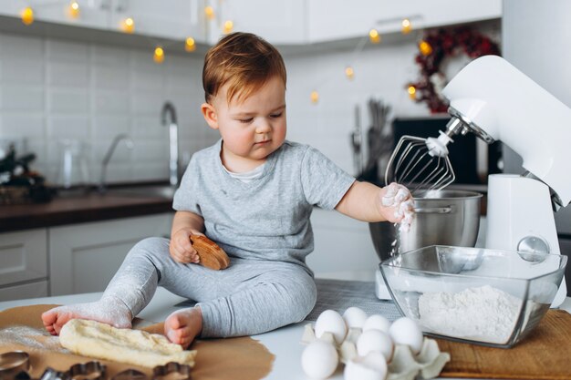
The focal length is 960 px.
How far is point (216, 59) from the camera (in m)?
1.651
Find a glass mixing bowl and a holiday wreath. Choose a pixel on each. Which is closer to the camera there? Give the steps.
Glass mixing bowl: at (474, 291), depth ≈ 134.7 cm
Holiday wreath: at (438, 55), depth ≈ 322.1 cm
Depths: 134.7 < 322.1
Answer: glass mixing bowl
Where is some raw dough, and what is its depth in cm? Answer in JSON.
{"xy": [121, 344], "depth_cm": 131.0}
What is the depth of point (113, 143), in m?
3.403
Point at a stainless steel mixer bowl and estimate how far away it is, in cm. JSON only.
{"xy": [432, 223], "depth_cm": 161.6}
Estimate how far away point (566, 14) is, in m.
2.078
